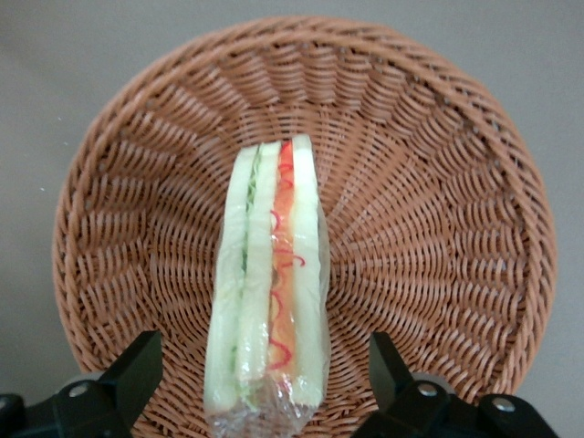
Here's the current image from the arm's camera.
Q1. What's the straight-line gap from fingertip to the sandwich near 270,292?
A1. 23 mm

